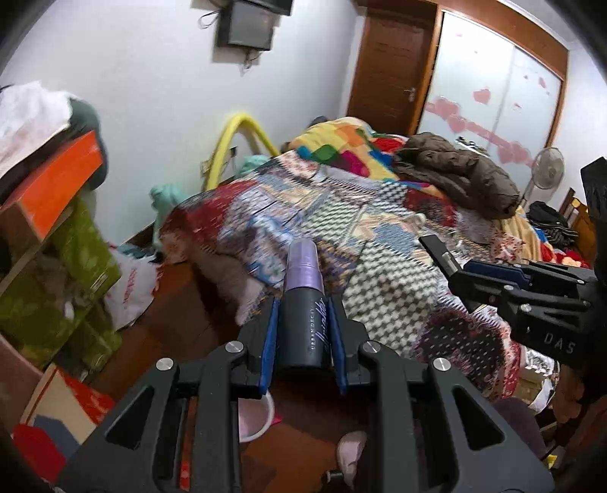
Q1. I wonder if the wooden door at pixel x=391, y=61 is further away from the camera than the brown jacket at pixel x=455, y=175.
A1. yes

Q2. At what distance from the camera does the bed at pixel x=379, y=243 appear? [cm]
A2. 54.0

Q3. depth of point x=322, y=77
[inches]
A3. 76.0

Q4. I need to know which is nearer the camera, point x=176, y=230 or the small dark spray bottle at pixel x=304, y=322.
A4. small dark spray bottle at pixel x=304, y=322

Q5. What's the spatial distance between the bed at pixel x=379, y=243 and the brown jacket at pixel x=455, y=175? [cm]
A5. 46.2

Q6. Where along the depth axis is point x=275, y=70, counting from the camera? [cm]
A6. 131.9

